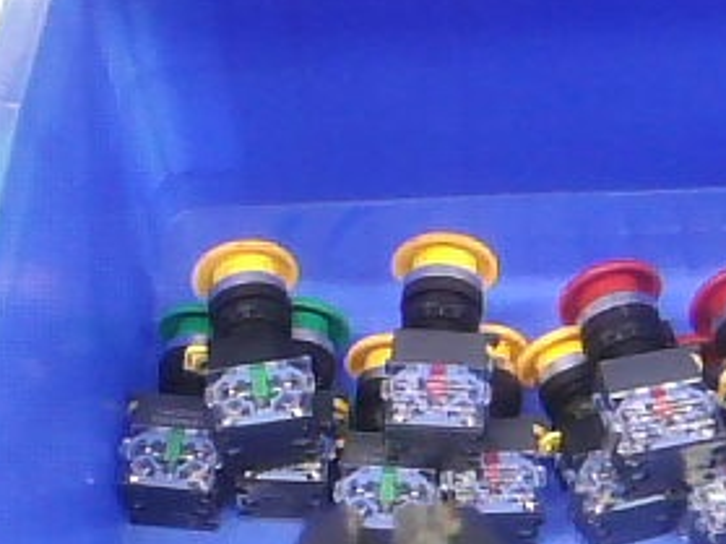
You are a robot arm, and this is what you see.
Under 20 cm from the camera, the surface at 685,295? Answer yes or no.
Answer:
No.
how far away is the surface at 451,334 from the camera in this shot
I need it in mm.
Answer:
429 mm.
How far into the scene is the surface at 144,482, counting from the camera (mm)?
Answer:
433 mm.
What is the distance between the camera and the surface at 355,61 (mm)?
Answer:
490 mm.
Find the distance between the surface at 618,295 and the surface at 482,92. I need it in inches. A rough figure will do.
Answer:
4 in.
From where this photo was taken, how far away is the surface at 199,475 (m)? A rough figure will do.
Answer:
0.43 m.
